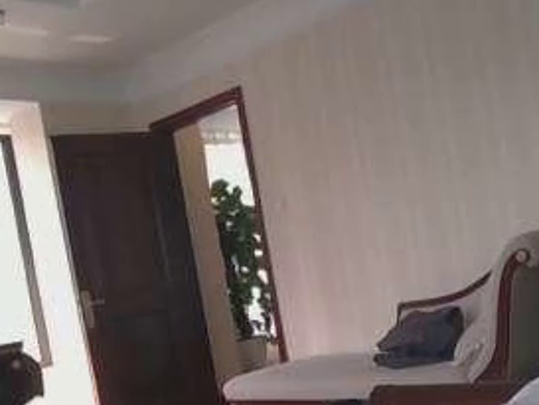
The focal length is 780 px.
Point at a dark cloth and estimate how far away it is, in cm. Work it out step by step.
Position in the image: (421, 340)
Endpoints: (377, 344), (461, 332)
Size in pixels = sqrt((461 - 377)^2 + (344 - 332)^2) = 85 px
Real size ≈ 40.2 cm
Distance from the camera = focal length * real size / size in pixels = 780 * 40.2 / 85 = 368.9 cm
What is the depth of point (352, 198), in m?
4.377
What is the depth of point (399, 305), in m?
4.202
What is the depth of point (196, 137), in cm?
533.5
